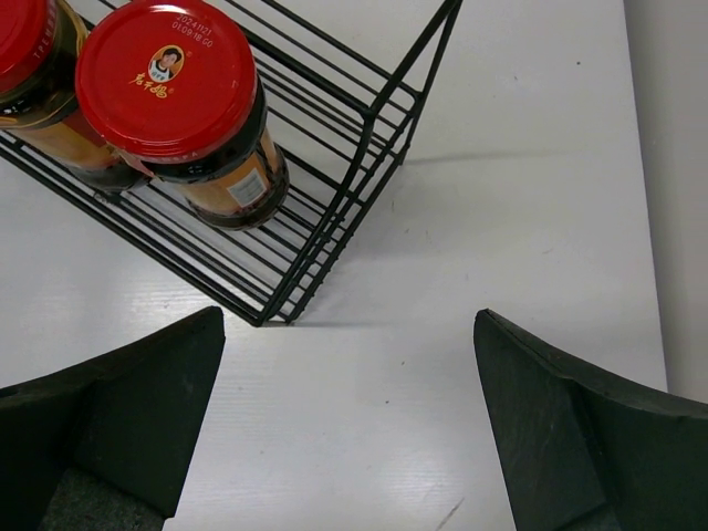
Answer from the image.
### Left of the end effector or right of it, where's the red-capped jar at 170,91?
left

### Left of the end effector or right of it, where's the rack at 333,148?
left

### Would the red-capped jar at 170,91 remain out ahead of the end effector after it moves 100 millimetres forward? Yes or no?
no

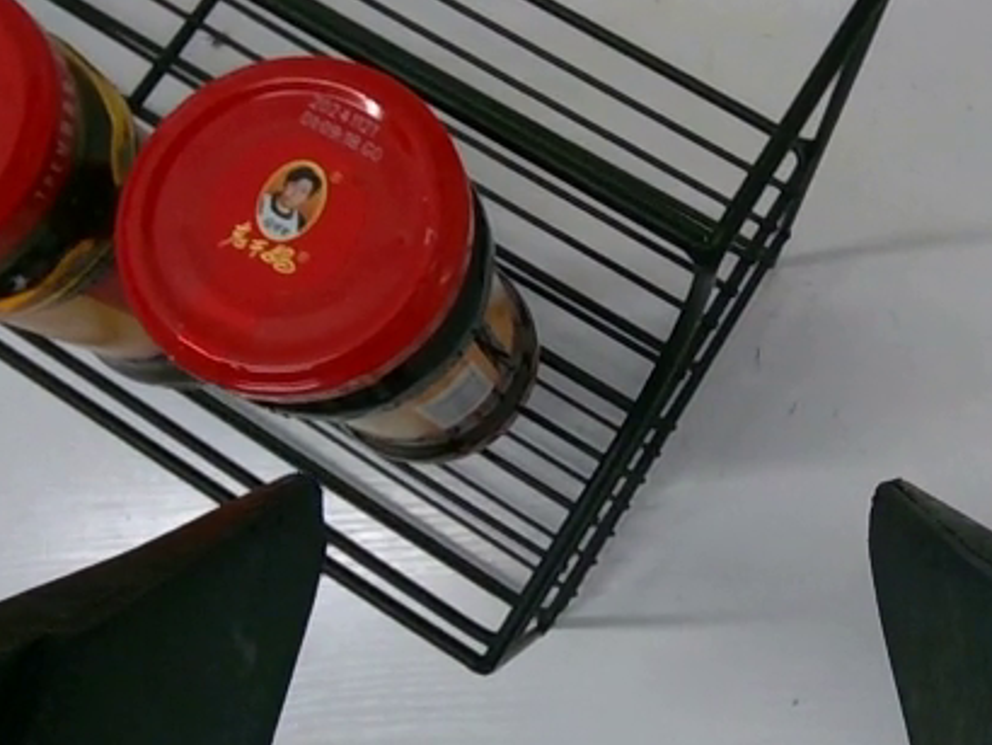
### Left of the end effector or right of it, where's the rack at 659,214?
right

### Left of the end effector or right of it, where's the red-capped jar at 303,228?
left

### Would the rack at 659,214 remain out ahead of the end effector after it moves 200 millimetres forward? Yes or no?
no

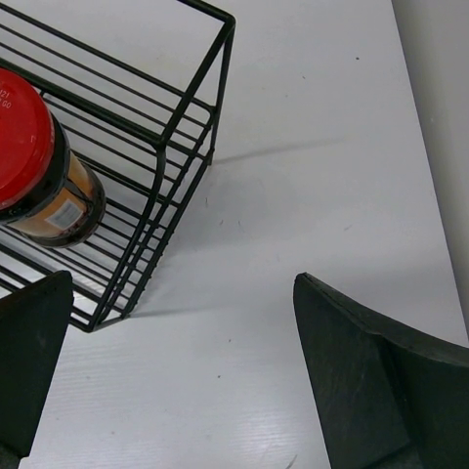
### Left of the end effector or right of it, where's the rack at 123,106?
left

### Would the rack at 123,106 remain out ahead of the end effector after it moves 450 millimetres forward? Yes or no?
no

